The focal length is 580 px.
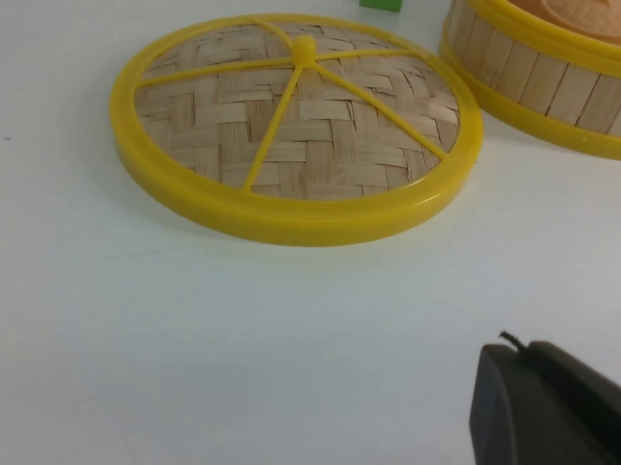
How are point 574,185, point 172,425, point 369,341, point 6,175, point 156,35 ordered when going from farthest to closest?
1. point 156,35
2. point 574,185
3. point 6,175
4. point 369,341
5. point 172,425

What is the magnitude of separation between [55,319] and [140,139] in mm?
108

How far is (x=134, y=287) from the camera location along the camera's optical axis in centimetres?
26.0

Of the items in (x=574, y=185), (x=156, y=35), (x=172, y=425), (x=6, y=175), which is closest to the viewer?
(x=172, y=425)

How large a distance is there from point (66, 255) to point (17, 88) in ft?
0.506

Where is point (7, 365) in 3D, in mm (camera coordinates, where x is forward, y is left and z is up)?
(224, 118, -52)

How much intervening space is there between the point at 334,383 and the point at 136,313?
3.52 inches

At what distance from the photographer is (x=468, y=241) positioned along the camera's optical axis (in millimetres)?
306

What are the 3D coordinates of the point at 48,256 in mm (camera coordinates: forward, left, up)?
(267, 121, -11)

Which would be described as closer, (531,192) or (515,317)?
(515,317)

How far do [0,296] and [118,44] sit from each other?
23.3 centimetres

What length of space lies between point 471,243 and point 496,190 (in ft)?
0.168

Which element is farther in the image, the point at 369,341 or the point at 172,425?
the point at 369,341

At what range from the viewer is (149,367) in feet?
0.759

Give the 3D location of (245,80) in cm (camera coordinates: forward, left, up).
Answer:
(33.2, 3.7, 8.7)

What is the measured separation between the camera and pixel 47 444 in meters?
0.204

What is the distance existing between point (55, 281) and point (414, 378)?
0.161 meters

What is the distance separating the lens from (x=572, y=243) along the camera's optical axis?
31.3 centimetres

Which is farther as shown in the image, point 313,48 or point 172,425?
point 313,48

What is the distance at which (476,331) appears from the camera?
0.864ft

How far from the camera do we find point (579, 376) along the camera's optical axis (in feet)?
0.337

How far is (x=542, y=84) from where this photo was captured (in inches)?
14.31

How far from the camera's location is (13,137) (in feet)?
1.071
